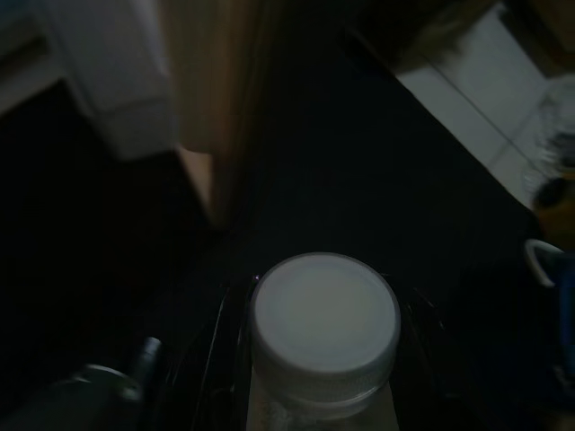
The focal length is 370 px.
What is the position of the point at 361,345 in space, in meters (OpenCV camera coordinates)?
(0.015, 0.027, 0.074)

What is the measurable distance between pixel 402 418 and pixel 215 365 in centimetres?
4.0

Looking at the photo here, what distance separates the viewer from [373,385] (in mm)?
75

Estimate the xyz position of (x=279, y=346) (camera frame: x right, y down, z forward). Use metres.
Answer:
(-0.001, 0.027, 0.074)

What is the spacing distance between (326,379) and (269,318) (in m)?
0.017

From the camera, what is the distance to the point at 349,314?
7.9 cm

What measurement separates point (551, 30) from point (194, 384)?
115.8 cm

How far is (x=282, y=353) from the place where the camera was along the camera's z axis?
7.3 centimetres

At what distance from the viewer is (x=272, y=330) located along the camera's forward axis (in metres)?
0.077

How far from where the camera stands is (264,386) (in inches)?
3.21

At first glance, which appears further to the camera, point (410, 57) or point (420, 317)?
point (410, 57)

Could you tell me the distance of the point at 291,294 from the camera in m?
0.083

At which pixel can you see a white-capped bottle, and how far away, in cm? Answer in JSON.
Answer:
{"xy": [326, 328], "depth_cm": 7.7}

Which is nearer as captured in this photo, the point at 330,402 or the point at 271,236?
the point at 330,402

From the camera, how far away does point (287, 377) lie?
0.074 meters

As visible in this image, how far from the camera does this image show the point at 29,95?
0.578 metres

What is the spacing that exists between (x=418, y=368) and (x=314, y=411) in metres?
0.024
